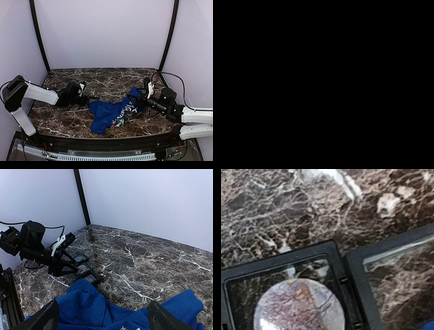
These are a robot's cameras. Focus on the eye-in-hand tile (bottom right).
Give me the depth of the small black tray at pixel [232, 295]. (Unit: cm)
About 14.3 centimeters

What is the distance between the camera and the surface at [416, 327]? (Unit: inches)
About 5.6 inches

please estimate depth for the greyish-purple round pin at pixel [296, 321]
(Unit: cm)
About 13.1 centimeters

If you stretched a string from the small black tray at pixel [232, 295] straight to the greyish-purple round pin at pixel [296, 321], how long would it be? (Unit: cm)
About 4.0 centimeters

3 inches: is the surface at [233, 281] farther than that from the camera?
Yes

